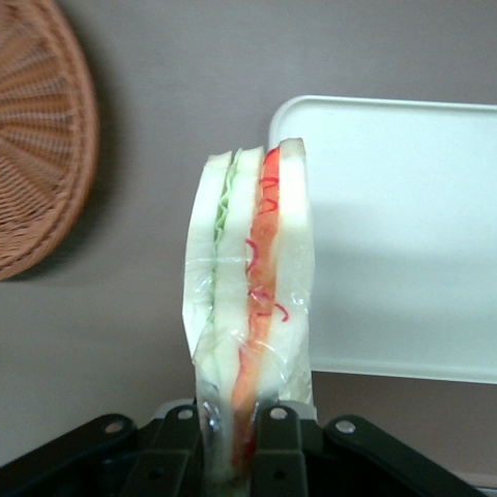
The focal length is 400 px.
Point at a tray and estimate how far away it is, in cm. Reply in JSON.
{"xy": [459, 212], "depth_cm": 37.6}
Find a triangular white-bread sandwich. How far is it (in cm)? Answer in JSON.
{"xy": [249, 242], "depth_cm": 15.5}
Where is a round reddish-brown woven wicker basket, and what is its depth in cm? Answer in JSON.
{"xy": [19, 132], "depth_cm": 36.5}
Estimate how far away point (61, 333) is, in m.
0.432
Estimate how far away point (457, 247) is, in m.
0.383
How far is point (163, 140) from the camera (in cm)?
37.7
